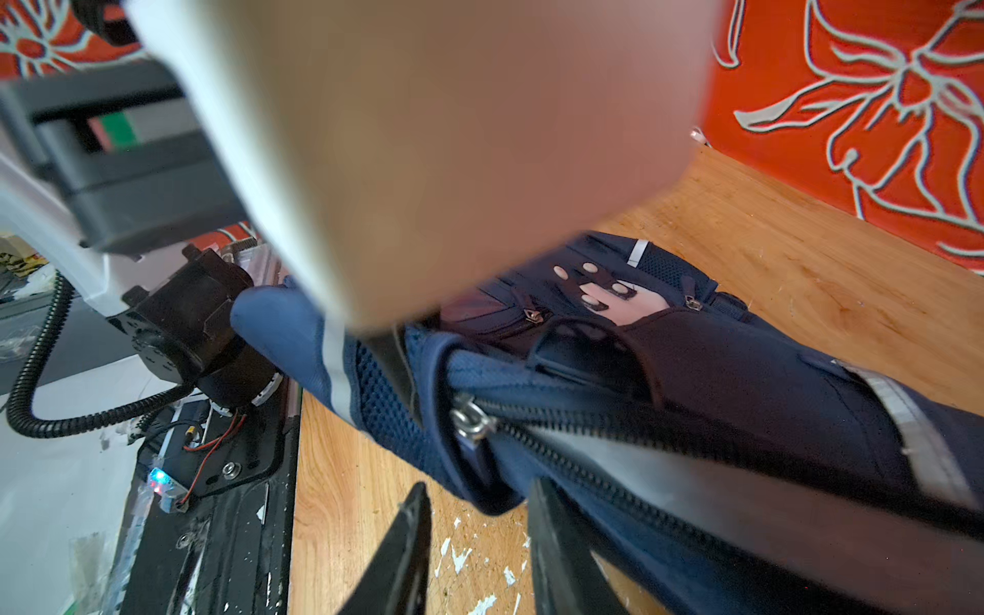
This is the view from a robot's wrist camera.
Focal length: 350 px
Question: Work out how much the end effector should move sideways and vertically to point at the zip slider at (472,421). (in cm) No need to be exact.
Answer: Left by 0cm and up by 2cm

Question: How far away does the zip slider at (472,421) sit from the point where this was shot?
(A) 9cm
(B) 15cm
Answer: (A) 9cm

